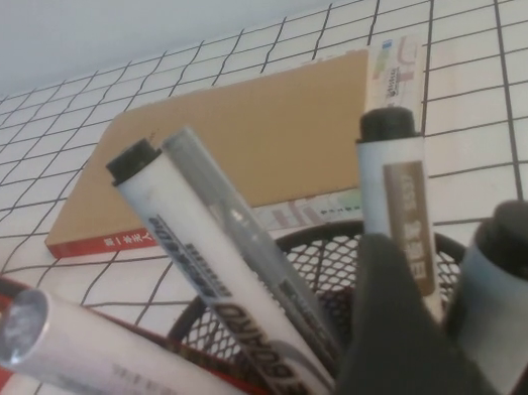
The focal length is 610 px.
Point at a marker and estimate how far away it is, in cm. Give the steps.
Location: (148, 180)
Opposite edges: (198, 294), (242, 260)
Size in pixels = √((242 - 198)² + (294 - 260)²) = 56 px
True size ≈ 1.4 cm
Depth = focal length · true size / size in pixels = 610 · 1.4 / 56 = 15.2 cm
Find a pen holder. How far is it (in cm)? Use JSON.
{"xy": [321, 251], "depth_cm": 17.7}
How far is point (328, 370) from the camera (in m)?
0.170
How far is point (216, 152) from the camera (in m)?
0.403
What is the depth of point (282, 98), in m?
0.425
